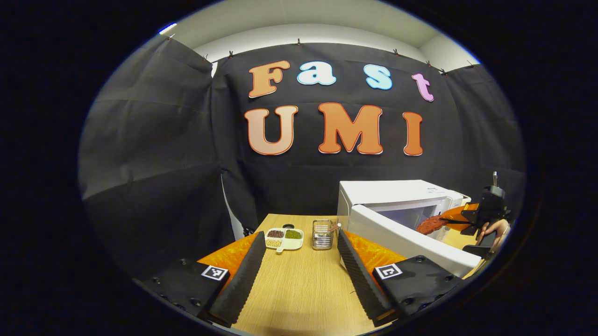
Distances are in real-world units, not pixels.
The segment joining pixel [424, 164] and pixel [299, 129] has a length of 85.6cm.
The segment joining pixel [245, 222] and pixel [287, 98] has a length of 100.5cm.
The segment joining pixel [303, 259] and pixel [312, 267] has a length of 5.1cm.
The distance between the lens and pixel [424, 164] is 73.5cm.
